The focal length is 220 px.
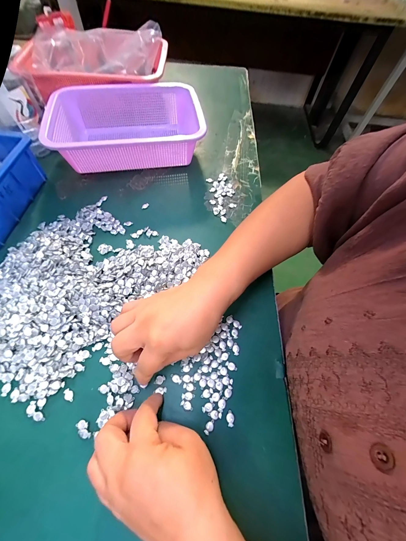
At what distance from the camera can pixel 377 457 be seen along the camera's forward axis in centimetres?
14.3

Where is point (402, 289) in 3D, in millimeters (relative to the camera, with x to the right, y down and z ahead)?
(147, 14, 165)

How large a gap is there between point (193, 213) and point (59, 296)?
235 millimetres

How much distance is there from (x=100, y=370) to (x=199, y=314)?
0.461ft

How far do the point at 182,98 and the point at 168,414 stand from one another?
0.527m

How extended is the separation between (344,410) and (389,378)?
1.56 inches

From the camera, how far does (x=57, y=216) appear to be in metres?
0.362

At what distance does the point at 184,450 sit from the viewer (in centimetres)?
17.5

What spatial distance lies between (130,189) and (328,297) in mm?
360

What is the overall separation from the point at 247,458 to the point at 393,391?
150mm

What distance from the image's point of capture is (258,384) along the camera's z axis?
0.840 ft

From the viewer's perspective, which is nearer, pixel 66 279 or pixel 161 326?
pixel 161 326

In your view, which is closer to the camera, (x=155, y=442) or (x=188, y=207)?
(x=155, y=442)

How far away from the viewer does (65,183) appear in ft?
1.325

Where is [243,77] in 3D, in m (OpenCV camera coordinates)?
(0.108, -0.519, 0.604)

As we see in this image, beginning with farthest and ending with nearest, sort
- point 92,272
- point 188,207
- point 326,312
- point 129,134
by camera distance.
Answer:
point 129,134 > point 188,207 > point 92,272 > point 326,312

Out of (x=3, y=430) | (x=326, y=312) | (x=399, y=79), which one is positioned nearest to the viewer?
(x=326, y=312)

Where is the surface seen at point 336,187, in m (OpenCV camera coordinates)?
(0.133, -0.082, 0.223)

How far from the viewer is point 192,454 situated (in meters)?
0.175

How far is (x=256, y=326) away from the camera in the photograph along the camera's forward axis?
0.950ft

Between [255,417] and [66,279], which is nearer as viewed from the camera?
[255,417]

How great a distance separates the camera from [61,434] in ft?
0.748
